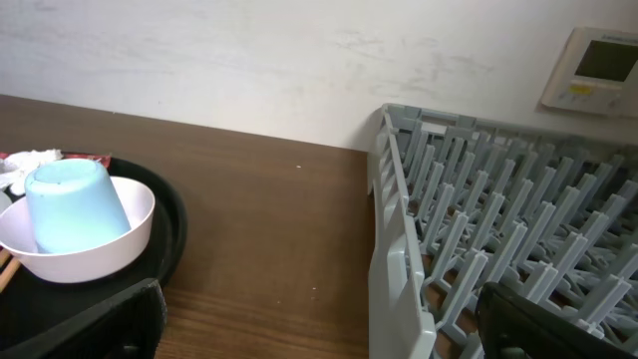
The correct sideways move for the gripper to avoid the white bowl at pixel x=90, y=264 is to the right.
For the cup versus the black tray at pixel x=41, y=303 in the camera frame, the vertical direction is up.
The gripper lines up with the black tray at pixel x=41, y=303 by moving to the left.
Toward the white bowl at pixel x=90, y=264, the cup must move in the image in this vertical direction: down.
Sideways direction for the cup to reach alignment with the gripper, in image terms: right.
